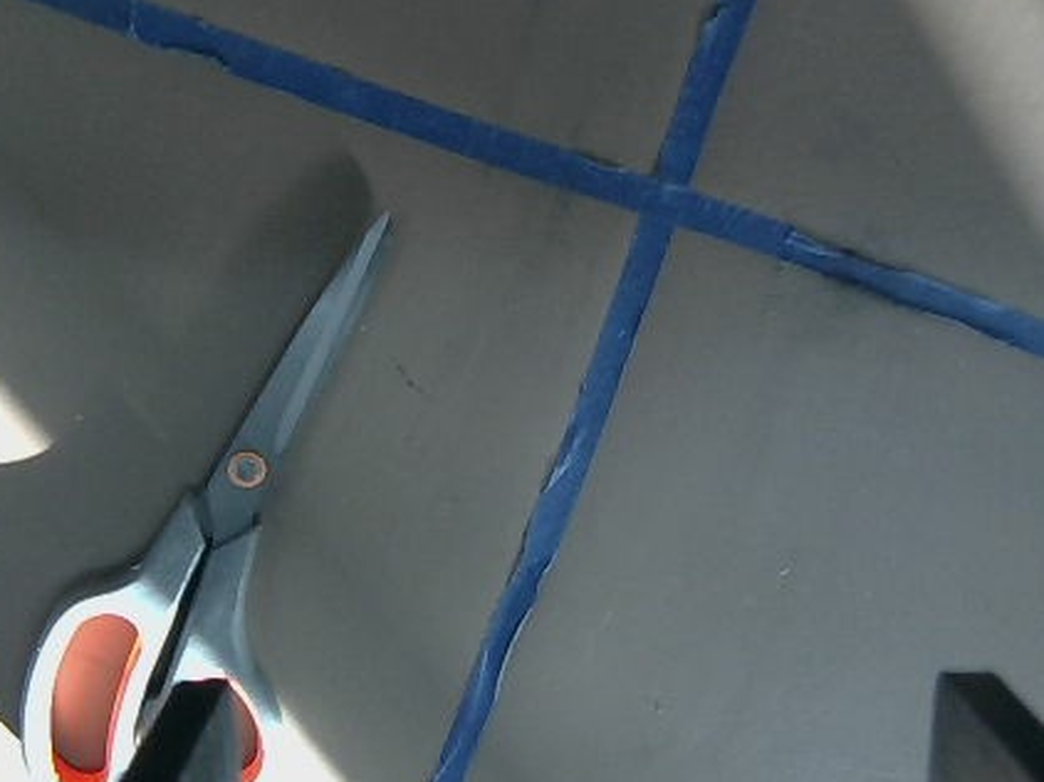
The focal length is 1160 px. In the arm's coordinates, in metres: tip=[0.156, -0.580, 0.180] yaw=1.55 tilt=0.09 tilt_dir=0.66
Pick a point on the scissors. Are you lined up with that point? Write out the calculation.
Scissors: at (159, 624)
Going straight down, the gripper lands at: (520, 383)
Offset right in the picture ≈ -0.103 m
Offset up in the picture ≈ -0.064 m
Picture right, in the arm's axes = (cos(yaw), sin(yaw)) = (cos(1.55), sin(1.55)) = (0.021, 1.000)
Picture up, in the arm's axes = (-sin(yaw), cos(yaw)) = (-1.000, 0.021)
Move = offset right × picture right + offset up × picture up = -0.103 × (0.021, 1.000) + (-0.064) × (-1.000, 0.021) = (0.062, -0.104) m
Target = tip + move = (0.156, -0.580) + (0.062, -0.104) = (0.218, -0.684) m
Distance to move = √(0.062² + (-0.104)²) = 0.121 m
Lined up (within 0.02 m)? 0.121 ≥ 0.02, so no
